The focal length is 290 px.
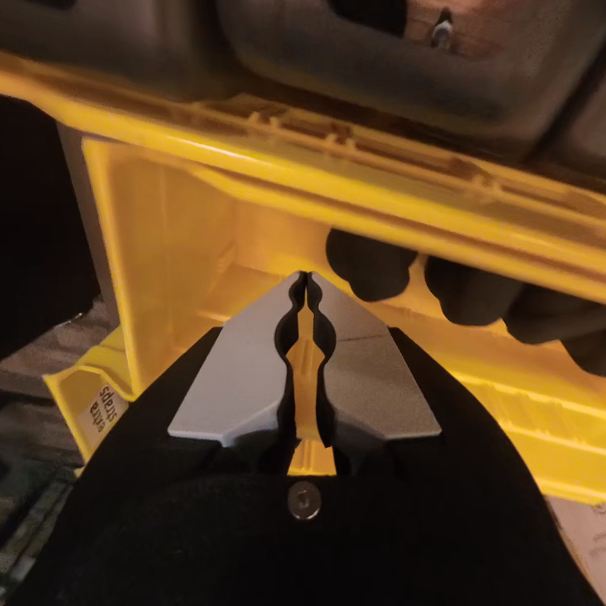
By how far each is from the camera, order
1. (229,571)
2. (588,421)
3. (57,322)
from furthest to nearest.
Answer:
(57,322), (588,421), (229,571)

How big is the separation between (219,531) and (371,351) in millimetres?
56

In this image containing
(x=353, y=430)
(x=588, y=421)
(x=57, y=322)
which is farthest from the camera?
(x=57, y=322)

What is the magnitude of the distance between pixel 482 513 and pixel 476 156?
0.111 m

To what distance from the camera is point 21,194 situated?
168mm

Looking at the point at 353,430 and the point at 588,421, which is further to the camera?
the point at 588,421

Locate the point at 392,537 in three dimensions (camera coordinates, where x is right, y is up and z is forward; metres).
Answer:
(0.014, -0.037, 0.046)

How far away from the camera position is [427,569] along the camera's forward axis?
43mm

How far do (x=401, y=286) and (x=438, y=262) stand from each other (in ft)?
0.093

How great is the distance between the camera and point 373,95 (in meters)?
0.052

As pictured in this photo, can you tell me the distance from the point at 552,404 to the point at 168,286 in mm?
231

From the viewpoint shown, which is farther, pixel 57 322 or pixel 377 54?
pixel 57 322

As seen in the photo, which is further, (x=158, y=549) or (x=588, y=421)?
(x=588, y=421)

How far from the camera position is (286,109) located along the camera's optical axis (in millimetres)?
98

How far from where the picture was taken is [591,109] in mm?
84

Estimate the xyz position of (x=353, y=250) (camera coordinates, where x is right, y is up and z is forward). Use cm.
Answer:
(2.5, 2.6, 14.4)

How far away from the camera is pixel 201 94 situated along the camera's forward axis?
6.2cm

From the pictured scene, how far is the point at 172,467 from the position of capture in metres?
0.059

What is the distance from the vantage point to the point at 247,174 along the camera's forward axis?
0.068 meters

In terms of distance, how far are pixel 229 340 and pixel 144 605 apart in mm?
59

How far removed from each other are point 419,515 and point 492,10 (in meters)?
0.080

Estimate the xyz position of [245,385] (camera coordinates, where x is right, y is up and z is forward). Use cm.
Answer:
(-1.5, -2.2, 7.7)

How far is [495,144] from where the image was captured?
94mm
